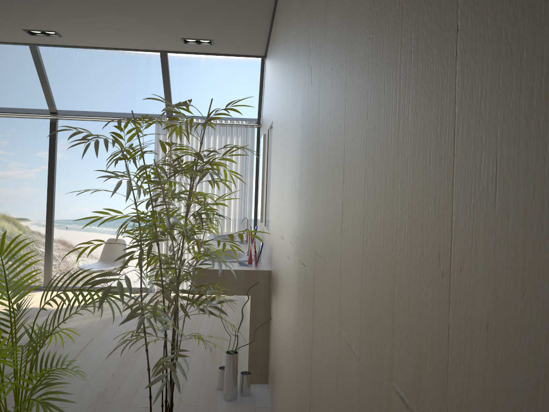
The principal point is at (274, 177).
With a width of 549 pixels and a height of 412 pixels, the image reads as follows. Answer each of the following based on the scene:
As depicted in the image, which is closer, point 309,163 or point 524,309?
point 524,309

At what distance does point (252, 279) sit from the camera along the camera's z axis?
3.23 meters

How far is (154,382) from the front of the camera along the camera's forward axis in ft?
6.01

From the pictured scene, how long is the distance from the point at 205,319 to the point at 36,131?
12232 mm

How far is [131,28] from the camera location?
14.4 ft

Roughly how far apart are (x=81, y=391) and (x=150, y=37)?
3185 mm

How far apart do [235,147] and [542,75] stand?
5.94 feet

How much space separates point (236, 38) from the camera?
4582 millimetres

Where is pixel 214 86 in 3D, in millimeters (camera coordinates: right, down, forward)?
(-2018, -3066, 16023)

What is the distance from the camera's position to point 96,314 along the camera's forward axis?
15.6ft

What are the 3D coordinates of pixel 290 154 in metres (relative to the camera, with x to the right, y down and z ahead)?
(0.07, -0.11, 2.24)

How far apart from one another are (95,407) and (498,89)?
307 centimetres

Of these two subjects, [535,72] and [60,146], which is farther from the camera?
[60,146]

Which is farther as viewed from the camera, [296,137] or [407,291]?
[296,137]

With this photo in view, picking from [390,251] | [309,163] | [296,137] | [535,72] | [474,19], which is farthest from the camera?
[296,137]

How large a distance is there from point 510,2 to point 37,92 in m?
16.2

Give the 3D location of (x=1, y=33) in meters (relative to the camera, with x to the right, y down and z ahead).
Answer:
(-2.69, -1.42, 4.69)

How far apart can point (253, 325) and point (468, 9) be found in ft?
9.85

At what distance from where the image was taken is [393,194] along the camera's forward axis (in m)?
0.71

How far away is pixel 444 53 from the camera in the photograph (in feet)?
1.80

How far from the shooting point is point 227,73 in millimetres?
16030

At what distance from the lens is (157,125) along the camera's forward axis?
18.6 feet

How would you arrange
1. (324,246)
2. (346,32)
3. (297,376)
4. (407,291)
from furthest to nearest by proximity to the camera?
(297,376)
(324,246)
(346,32)
(407,291)
